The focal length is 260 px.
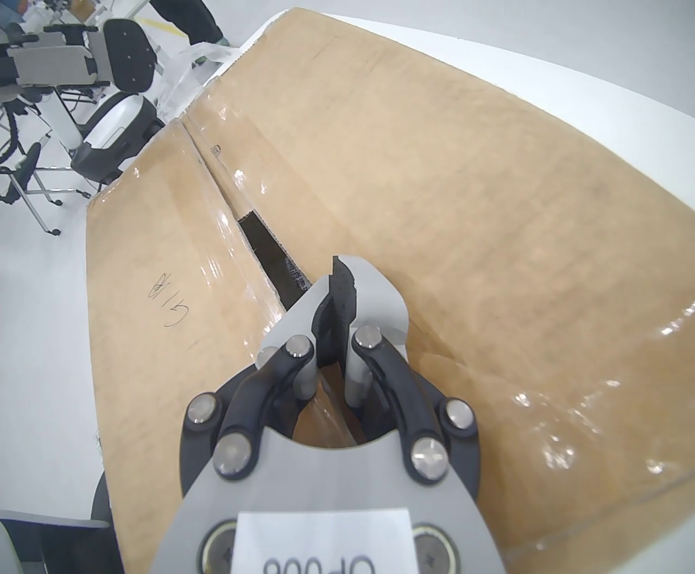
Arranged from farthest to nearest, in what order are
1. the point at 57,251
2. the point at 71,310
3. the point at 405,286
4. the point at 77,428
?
the point at 57,251, the point at 71,310, the point at 77,428, the point at 405,286

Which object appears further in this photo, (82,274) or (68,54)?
(82,274)

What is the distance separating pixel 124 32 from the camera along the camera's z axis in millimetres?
208

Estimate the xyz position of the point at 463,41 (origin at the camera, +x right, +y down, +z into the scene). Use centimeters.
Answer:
(16.5, -30.4, 30.7)

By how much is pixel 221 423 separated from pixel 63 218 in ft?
10.09

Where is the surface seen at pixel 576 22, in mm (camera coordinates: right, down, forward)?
(1207, -1279, 1083)

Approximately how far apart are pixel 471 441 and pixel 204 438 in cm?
6.5

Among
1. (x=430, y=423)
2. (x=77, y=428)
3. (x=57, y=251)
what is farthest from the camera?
(x=57, y=251)

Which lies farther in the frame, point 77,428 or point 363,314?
point 77,428

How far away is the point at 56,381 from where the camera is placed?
4.803ft

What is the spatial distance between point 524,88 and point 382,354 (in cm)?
34.3

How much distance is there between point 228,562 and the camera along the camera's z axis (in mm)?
45

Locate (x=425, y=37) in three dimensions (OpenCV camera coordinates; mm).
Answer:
(127, -335, 336)

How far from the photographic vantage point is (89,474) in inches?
45.30

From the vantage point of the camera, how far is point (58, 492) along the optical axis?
1205mm

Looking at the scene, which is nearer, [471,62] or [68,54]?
[68,54]

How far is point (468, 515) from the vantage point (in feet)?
0.16

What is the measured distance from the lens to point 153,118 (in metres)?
1.66

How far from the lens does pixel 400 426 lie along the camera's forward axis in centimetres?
6.2

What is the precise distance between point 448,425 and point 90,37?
0.36 metres

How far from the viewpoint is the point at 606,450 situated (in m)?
0.08

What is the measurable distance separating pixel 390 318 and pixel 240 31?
2.73 meters

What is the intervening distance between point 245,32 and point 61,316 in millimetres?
2390
